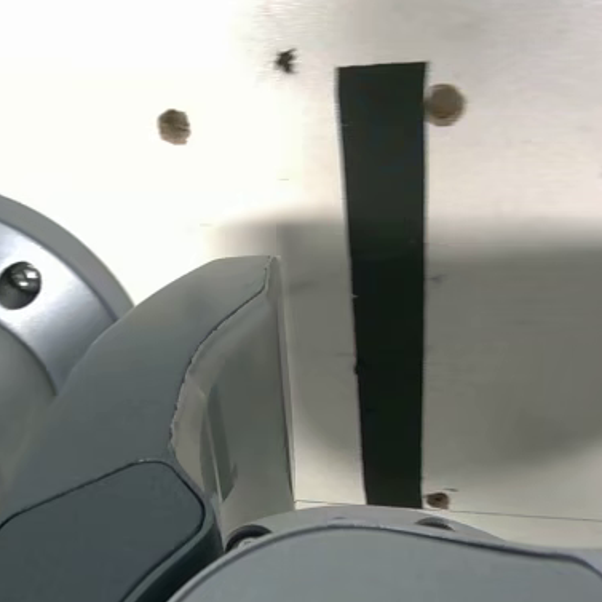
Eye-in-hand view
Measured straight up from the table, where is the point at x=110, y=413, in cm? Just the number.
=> 9.1
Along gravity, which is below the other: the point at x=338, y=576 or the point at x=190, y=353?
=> point at x=190, y=353
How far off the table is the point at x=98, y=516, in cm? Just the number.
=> 10.7
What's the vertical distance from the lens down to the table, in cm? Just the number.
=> 14.6
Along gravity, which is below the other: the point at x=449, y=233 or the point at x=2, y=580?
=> point at x=449, y=233
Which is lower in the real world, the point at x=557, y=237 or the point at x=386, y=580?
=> point at x=557, y=237
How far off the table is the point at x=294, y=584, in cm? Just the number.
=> 11.5
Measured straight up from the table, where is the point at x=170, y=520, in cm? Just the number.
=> 10.7
